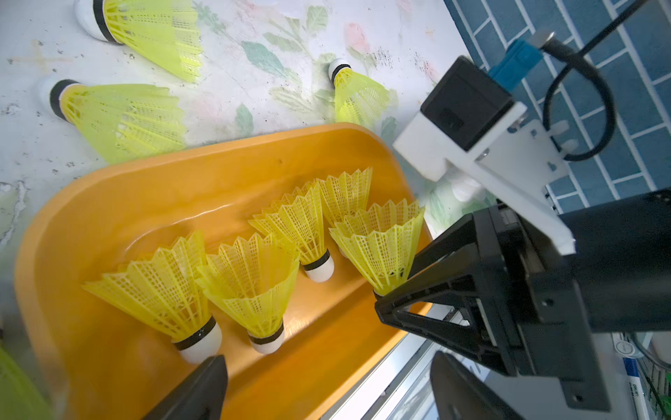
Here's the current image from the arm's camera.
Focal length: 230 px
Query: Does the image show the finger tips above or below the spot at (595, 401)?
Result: The finger tips appear above the spot at (595, 401) in the image.
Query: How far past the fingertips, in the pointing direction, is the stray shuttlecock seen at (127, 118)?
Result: Only counting the approach direction, the stray shuttlecock seen at (127, 118) is forward of the fingertip plane by 0.102 meters.
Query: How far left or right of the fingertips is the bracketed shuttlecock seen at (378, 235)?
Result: Compared with the fingertips, the bracketed shuttlecock seen at (378, 235) sits off to the side by 0.032 meters to the right.
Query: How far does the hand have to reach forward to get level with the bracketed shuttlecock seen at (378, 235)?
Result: In the pointing direction, the distance still to close between the jaws and the bracketed shuttlecock seen at (378, 235) is 0.067 meters.
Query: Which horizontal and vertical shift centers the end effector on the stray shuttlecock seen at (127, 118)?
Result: Before approaching the stray shuttlecock seen at (127, 118), the arm must first move 0.130 meters to the left and 0.076 meters up.
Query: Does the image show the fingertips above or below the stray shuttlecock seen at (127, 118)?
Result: The fingertips appear below the stray shuttlecock seen at (127, 118) in the image.
